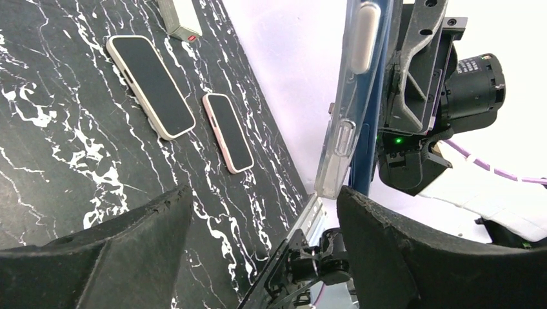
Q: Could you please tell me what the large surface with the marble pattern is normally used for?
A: Placing things on
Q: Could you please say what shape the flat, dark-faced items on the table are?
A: Rectangular with rounded corners
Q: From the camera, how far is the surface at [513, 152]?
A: 59.4 centimeters
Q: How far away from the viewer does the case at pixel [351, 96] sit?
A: 9.5 centimeters
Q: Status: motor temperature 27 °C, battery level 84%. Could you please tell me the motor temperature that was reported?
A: 27 °C
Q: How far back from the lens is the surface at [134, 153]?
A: 33.9 centimeters
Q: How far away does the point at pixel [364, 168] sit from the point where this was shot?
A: 12.4 centimeters
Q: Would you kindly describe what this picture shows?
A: Two flat, dark-faced items with pale edges lie on a dark marbled table, with black gripper fingers in the foreground and a blue-edged object beside robotic equipment on the right.
